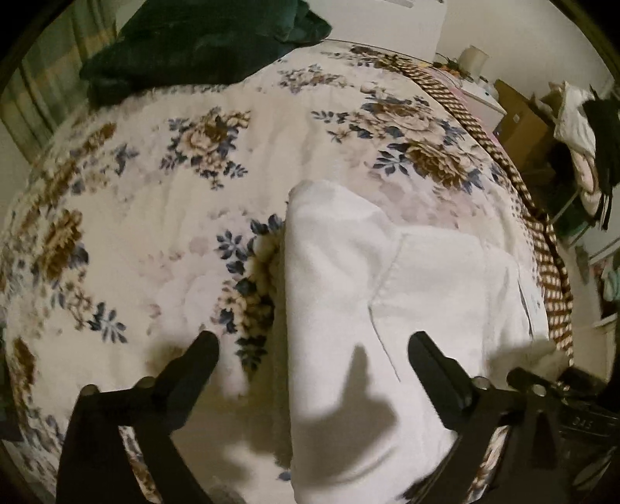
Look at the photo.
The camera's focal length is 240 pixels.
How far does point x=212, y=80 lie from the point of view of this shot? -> About 0.508 meters
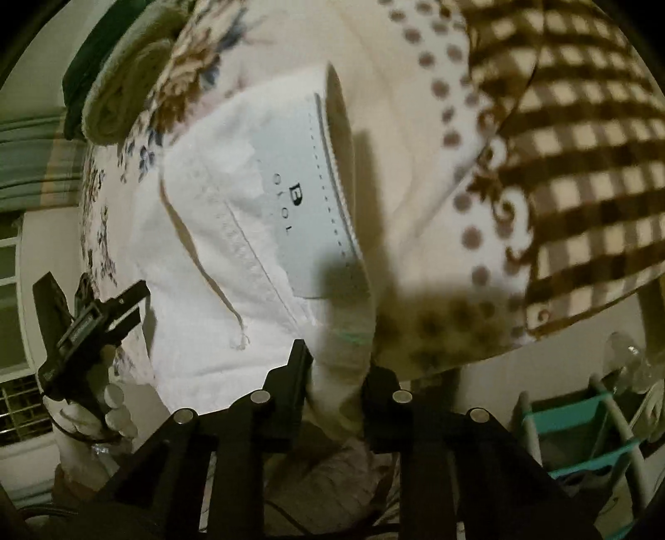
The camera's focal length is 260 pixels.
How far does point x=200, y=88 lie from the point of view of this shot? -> About 0.170 meters
